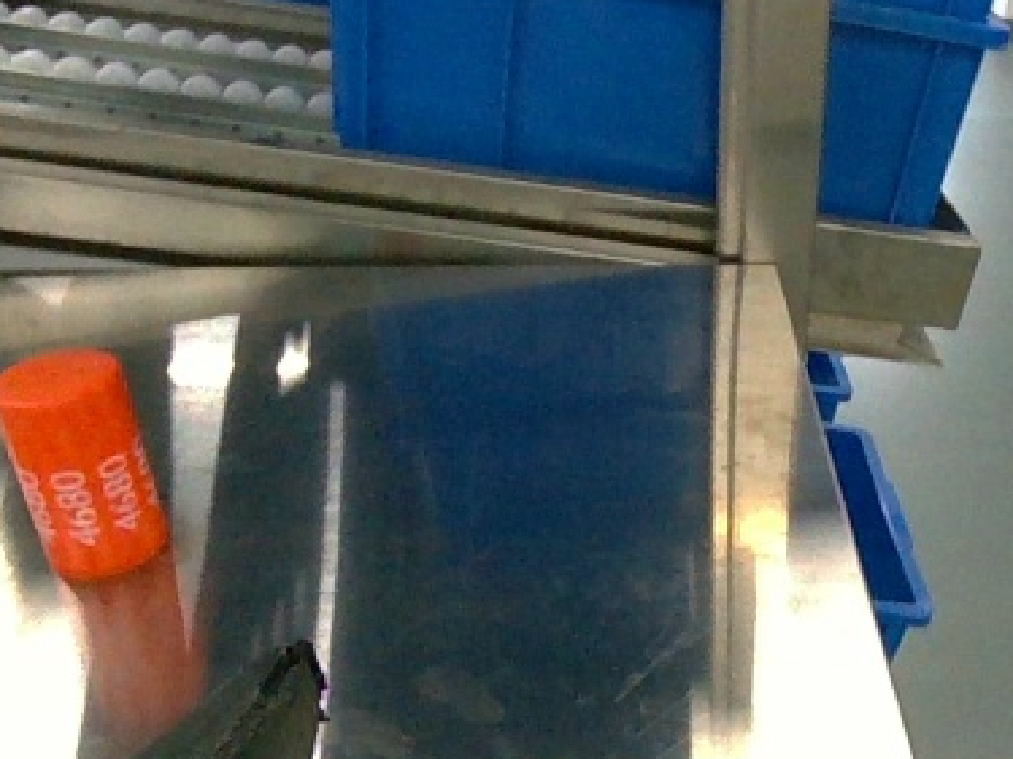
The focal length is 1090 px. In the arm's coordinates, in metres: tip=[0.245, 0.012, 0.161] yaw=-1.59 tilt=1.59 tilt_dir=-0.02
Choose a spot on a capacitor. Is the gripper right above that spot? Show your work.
Capacitor: pixel (79, 463)
Where the gripper would land: below the picture
Offset right in the picture ≈ -0.230 m
Offset up in the picture ≈ 0.273 m
Picture right, in the arm's axes = (cos(yaw), sin(yaw)) = (cos(-1.59), sin(-1.59)) = (-0.019, -1.000)
Picture up, in the arm's axes = (-sin(yaw), cos(yaw)) = (1.000, -0.019)
Move = offset right × picture right + offset up × picture up = -0.230 × (-0.019, -1.000) + 0.273 × (1.000, -0.019) = (0.277, 0.225) m
Goal = tip + move = (0.245, 0.012) + (0.277, 0.225) = (0.522, 0.237) m
Length of the move = √(0.277² + 0.225²) = 0.357 m
Lined up (within 0.02 m)? 0.357 ≥ 0.02, so no
